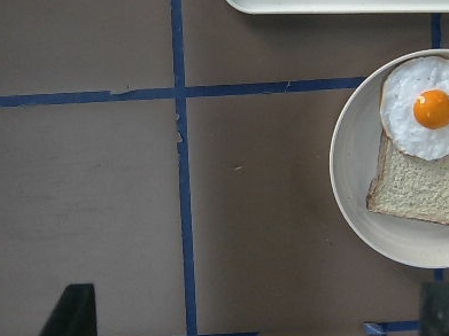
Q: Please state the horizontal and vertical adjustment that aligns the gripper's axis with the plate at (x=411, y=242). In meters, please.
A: Right by 0.175 m / down by 0.106 m.
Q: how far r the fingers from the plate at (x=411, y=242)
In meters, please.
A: Approx. 0.388 m.
